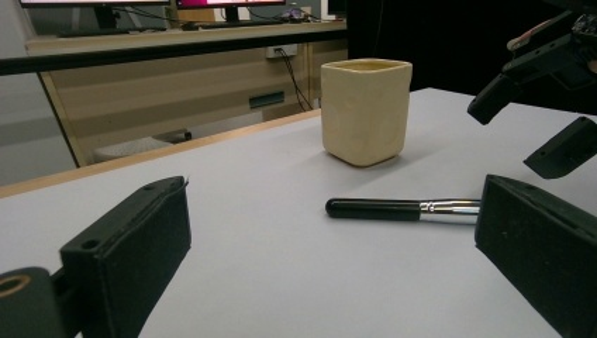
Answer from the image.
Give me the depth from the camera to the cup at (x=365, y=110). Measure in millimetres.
I'd say 318 millimetres.

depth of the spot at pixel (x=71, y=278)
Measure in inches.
It's about 2.2 inches away.

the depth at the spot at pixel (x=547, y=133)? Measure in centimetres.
Approximately 42.1 centimetres.

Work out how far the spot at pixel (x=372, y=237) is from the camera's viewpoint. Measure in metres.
It's about 0.246 metres away.

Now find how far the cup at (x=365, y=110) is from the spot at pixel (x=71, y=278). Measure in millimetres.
It comes to 295 millimetres.

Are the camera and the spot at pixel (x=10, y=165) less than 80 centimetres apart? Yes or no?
no

